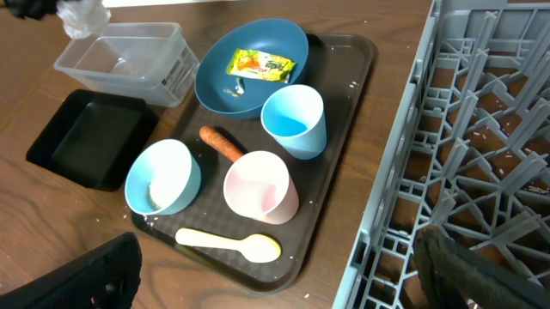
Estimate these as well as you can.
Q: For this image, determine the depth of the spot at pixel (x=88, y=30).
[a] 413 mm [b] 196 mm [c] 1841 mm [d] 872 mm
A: a
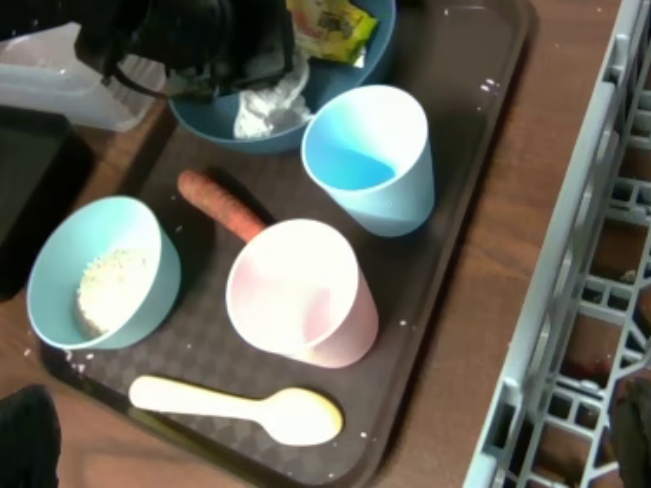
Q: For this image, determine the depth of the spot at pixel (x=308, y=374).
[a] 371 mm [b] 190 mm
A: a
